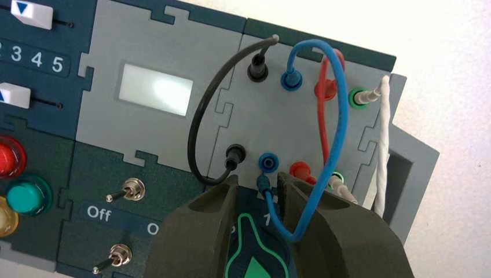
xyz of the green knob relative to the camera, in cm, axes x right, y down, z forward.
[0.7, 7.3, 15.6]
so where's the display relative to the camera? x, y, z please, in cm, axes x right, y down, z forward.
[-5.9, -3.5, 16.6]
